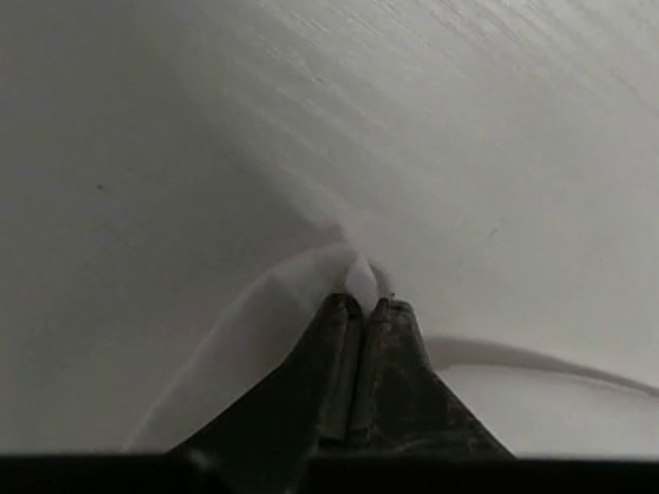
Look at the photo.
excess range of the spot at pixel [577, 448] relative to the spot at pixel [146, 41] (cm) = 5.7
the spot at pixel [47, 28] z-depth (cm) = 12.0
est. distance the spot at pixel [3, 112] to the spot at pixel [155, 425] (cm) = 6.5
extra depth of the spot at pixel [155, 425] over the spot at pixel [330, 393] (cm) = 6.2
